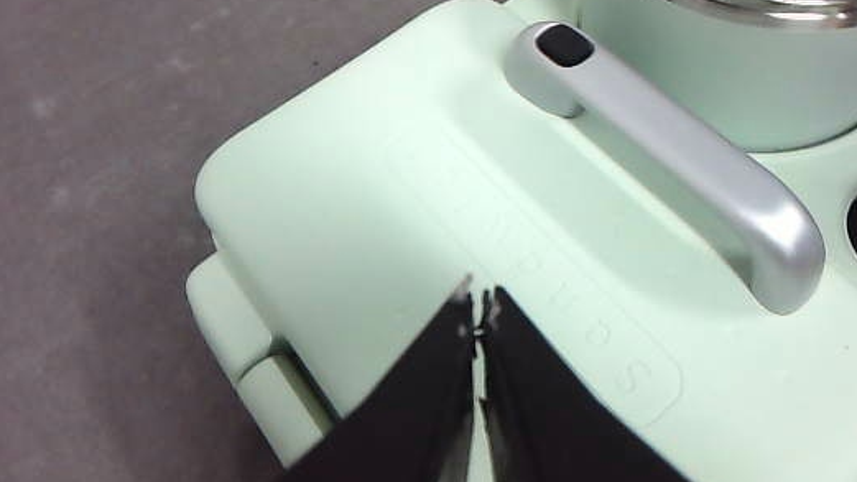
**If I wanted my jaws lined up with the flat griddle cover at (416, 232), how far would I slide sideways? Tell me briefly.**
I'd say 2.5 centimeters to the left.

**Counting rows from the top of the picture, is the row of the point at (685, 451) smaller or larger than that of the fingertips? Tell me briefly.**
The row number is larger for the point at (685, 451).

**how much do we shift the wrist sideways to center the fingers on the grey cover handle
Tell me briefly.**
For the grey cover handle: 6.5 centimeters to the right.

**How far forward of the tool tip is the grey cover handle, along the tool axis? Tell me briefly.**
The grey cover handle is 13.0 centimeters ahead.

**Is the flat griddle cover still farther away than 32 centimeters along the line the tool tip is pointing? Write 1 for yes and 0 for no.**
0

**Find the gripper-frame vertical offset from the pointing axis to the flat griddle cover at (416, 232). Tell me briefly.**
It's 6.5 centimeters down.

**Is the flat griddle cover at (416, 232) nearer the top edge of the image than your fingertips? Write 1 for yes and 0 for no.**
1.

